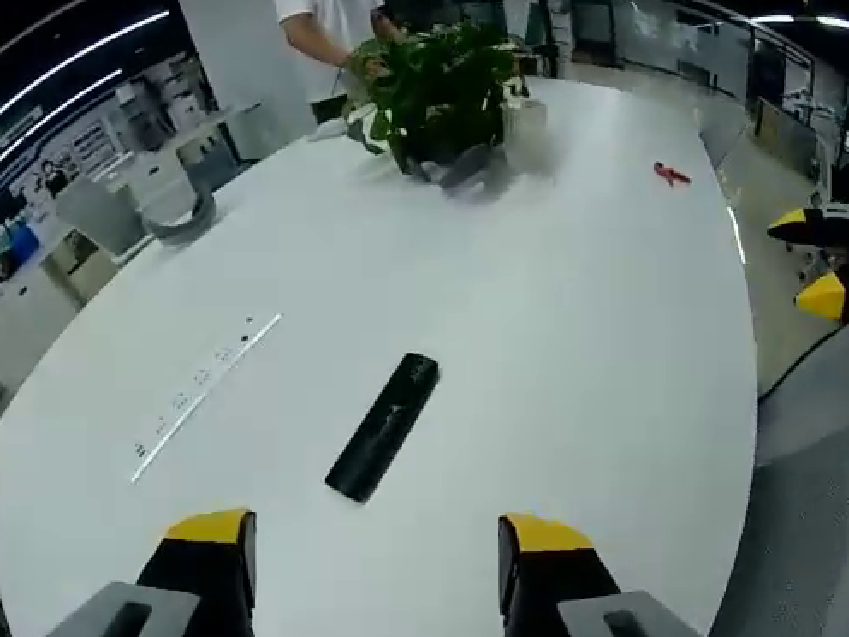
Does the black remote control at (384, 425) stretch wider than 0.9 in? yes
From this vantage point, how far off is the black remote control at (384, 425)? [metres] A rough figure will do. 0.31 m
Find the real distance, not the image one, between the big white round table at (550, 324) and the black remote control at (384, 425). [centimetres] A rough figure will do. 20 cm
